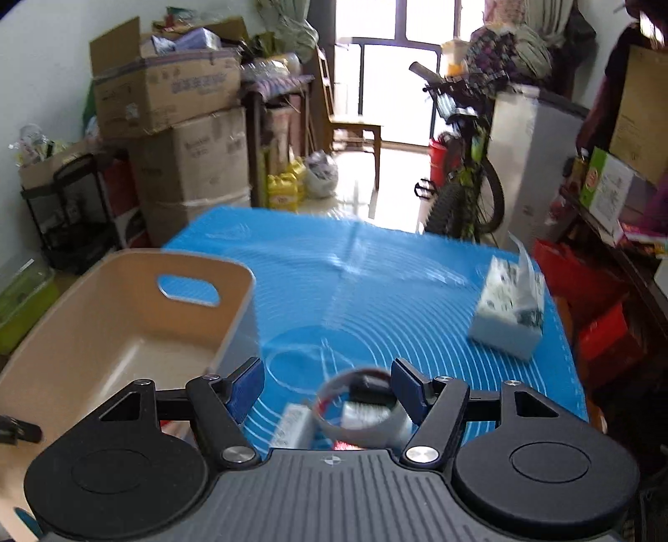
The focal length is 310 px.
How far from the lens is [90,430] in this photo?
53 millimetres

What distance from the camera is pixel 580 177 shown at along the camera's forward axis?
82.1 centimetres

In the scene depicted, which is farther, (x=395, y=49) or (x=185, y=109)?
(x=395, y=49)

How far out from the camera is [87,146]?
703 mm

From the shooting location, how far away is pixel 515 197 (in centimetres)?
121.9

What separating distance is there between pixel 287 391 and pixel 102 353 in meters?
0.23

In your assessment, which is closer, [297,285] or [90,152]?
[297,285]

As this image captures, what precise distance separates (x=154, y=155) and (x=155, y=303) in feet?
2.46

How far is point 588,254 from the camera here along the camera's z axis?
87.0cm

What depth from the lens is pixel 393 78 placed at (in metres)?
2.42

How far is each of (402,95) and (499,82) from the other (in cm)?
184.5

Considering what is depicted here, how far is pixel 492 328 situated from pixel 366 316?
16.1cm

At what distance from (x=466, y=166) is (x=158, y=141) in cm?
96.5

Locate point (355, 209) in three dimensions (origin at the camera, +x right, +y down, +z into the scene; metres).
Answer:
(0.120, -0.472, 1.698)

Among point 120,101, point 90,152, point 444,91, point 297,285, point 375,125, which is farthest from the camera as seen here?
point 375,125

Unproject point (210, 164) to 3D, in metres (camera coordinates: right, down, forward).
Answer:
(-0.424, -0.448, 0.948)

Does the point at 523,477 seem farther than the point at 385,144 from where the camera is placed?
No

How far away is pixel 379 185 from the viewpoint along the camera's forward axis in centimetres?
201.1

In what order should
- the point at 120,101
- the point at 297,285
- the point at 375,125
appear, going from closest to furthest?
the point at 297,285 < the point at 120,101 < the point at 375,125

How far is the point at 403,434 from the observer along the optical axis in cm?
23.7

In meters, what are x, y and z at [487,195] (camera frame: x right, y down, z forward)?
(0.744, -0.475, 1.323)

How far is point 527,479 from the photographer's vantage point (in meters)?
0.04

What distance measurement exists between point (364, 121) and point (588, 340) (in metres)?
1.67
